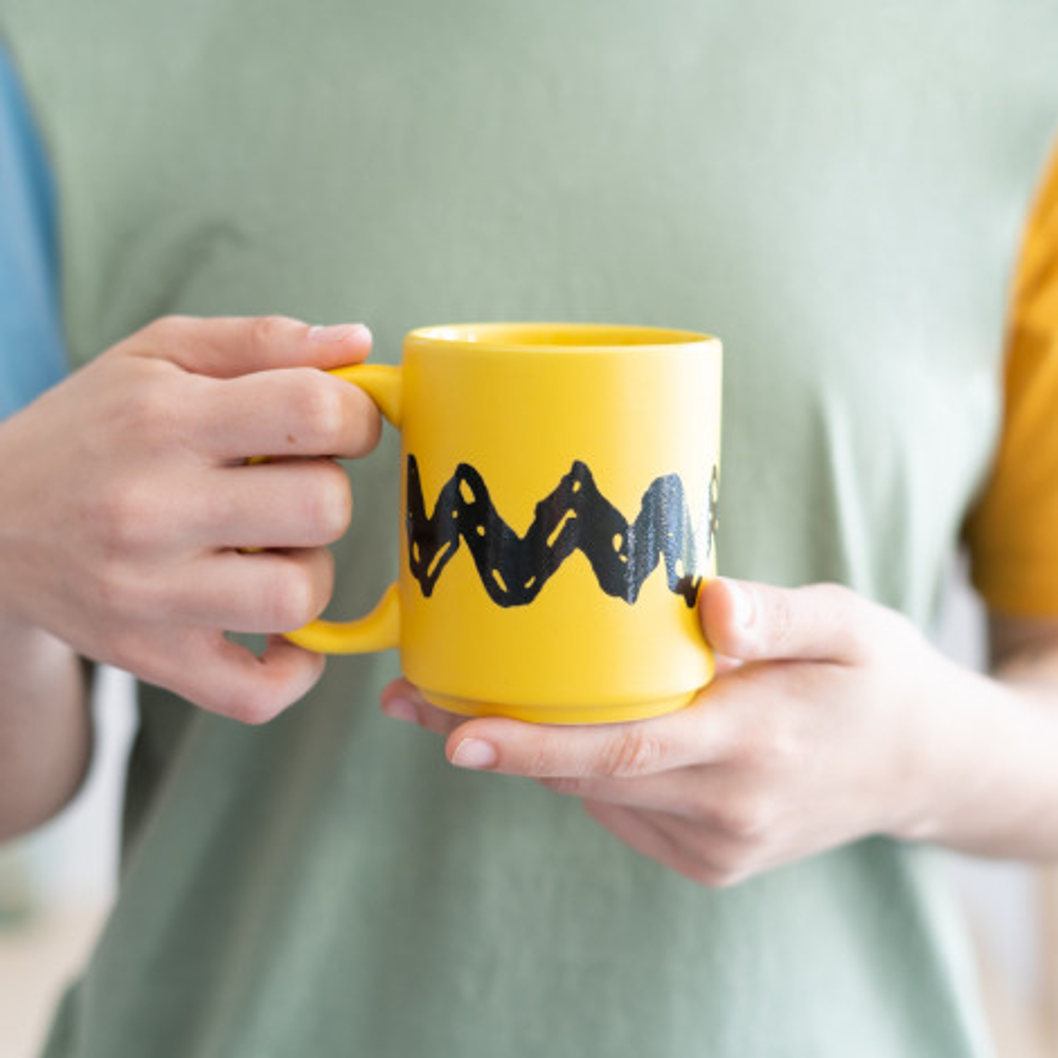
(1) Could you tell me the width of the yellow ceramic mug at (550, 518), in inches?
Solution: 3 inches
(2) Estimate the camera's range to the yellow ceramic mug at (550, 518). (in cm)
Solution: 52 centimeters
